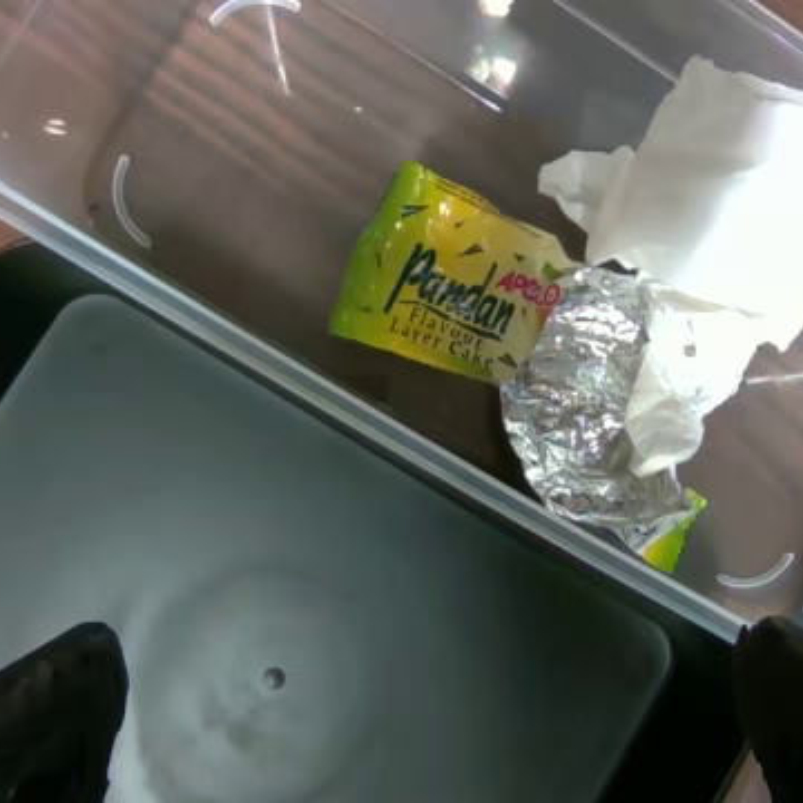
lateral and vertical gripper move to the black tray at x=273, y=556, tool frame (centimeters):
left: 5.4 and down: 8.2
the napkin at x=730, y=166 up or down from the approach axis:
up
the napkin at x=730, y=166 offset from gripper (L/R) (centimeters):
right: 7.7
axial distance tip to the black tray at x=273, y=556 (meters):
0.125
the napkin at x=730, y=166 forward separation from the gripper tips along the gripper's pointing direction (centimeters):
12.2
